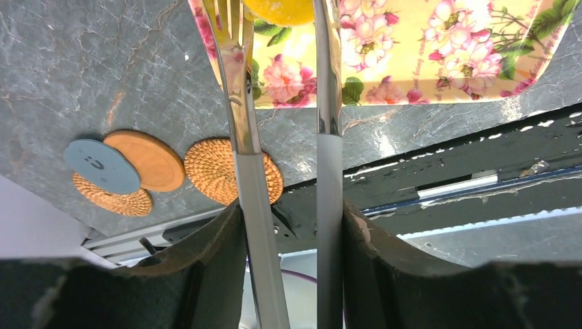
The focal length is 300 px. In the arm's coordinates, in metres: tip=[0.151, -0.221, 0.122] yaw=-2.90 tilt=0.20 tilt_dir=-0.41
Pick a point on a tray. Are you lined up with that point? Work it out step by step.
Tray: pixel (445, 51)
Spot straight below the gripper: (291, 202)
Offset right in the picture ≈ 0.084 m
Offset up in the picture ≈ 0.037 m
Picture right, in the arm's axes = (cos(yaw), sin(yaw)) = (cos(-2.90), sin(-2.90)) = (-0.971, -0.239)
Picture up, in the arm's axes = (-sin(yaw), cos(yaw)) = (0.239, -0.971)
Move = offset right · picture right + offset up · picture up = 0.084 · (-0.971, -0.239) + 0.037 · (0.239, -0.971) = (-0.073, -0.056) m
New position = tip + move = (0.151, -0.221) + (-0.073, -0.056) = (0.078, -0.277) m
Distance to move = √((-0.073)² + (-0.056)²) = 0.092 m
Lined up (within 0.02 m)? 0.092 ≥ 0.02, so no
